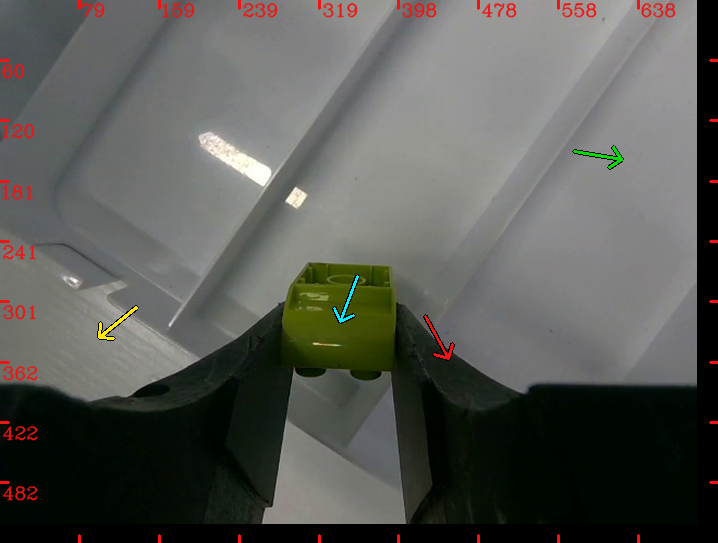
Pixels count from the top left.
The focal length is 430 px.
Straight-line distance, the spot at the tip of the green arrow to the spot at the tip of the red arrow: 152 millimeters.
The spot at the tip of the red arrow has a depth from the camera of 95 millimeters.
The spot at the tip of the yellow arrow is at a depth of 189 millimeters.
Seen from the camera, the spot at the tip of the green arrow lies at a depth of 190 millimeters.
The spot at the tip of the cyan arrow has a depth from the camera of 124 millimeters.
